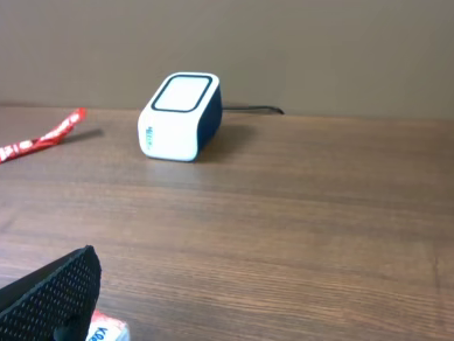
(1) Moving forward 24 cm along where it's aimed, does the hand stay short of the white barcode scanner? Reply YES or NO.
Solution: YES
(2) Left or right of the gripper: the white barcode scanner? Tell me briefly.
Solution: Left, as far as I can tell.
